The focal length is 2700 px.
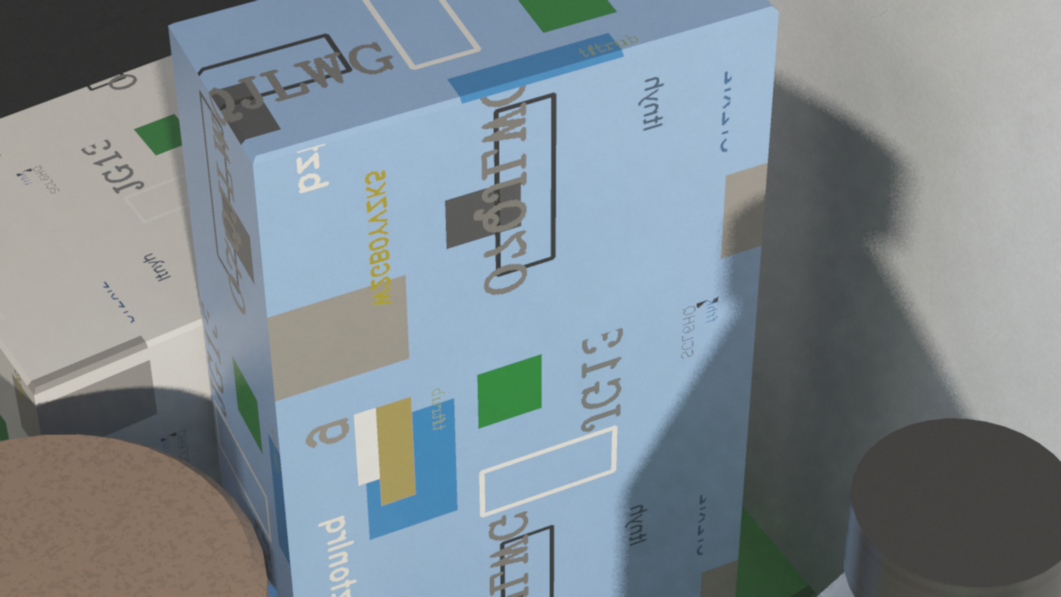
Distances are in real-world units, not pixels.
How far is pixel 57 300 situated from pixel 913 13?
0.155m

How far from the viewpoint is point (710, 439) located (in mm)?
485

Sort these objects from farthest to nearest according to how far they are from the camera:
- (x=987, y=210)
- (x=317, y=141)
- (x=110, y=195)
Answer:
(x=110, y=195)
(x=987, y=210)
(x=317, y=141)

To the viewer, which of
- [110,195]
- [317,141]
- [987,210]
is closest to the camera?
[317,141]

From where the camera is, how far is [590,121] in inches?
16.61

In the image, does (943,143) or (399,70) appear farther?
(943,143)

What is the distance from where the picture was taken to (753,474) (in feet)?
1.890

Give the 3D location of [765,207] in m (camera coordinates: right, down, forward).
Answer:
(0.046, -0.018, 0.529)

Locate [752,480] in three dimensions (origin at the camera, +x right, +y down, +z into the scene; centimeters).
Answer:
(4.7, 3.9, 57.8)

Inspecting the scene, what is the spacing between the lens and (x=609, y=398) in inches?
18.34

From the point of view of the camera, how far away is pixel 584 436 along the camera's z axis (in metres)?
0.469

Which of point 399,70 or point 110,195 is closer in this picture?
point 399,70

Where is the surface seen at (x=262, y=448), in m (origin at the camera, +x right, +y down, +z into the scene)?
(-0.045, 0.025, 0.450)

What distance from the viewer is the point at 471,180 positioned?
0.419 meters

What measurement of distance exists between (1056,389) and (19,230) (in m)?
0.184

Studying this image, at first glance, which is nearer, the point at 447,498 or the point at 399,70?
the point at 399,70

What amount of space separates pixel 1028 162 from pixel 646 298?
2.63 inches

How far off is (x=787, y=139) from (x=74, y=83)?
251 millimetres

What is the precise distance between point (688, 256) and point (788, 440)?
113 mm

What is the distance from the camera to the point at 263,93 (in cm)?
40.8

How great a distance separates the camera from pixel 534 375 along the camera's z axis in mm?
454

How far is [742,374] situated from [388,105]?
102 mm

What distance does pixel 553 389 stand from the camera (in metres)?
0.458
